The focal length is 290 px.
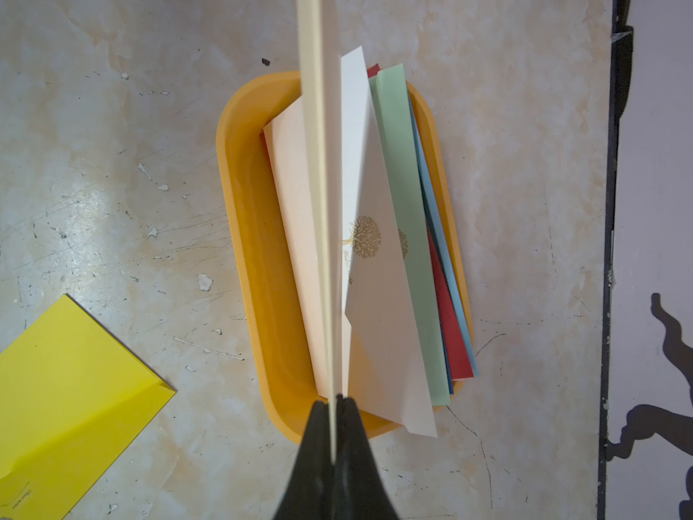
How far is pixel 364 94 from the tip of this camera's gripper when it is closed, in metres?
0.165

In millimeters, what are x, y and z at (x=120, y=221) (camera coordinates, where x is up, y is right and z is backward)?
(29, -182, -222)

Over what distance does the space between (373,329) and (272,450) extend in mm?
155

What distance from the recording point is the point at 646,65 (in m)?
0.375

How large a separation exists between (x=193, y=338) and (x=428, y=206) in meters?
0.212

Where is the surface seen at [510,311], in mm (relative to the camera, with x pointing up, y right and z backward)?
(-51, 175, -326)

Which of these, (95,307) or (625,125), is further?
(625,125)

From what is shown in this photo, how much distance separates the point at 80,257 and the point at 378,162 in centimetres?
23.5

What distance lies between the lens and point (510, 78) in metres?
0.329

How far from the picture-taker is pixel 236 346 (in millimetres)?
247

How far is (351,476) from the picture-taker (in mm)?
66

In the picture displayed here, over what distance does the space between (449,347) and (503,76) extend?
0.289m

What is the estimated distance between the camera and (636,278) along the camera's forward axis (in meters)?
0.372

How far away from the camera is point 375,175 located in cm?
18.7

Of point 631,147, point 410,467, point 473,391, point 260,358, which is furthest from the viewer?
point 631,147

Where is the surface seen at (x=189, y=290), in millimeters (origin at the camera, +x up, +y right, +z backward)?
(-23, -131, -236)

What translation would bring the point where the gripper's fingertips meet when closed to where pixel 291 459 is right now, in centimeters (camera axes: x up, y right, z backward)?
(-11.6, -4.4, -16.3)

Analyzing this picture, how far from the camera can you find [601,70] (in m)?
0.367

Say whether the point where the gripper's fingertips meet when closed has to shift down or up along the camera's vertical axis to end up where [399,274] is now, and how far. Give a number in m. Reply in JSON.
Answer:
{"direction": "up", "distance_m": 0.039}

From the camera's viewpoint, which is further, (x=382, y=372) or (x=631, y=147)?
(x=631, y=147)

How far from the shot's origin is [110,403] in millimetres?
220

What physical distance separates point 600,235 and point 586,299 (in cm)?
7.4

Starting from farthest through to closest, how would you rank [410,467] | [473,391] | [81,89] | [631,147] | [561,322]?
[631,147] > [561,322] > [473,391] > [410,467] > [81,89]

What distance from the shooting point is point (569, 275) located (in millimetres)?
350

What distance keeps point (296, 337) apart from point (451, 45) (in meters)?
0.321

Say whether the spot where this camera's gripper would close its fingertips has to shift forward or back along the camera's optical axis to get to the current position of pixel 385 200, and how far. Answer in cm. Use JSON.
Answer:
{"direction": "forward", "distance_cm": 9.1}
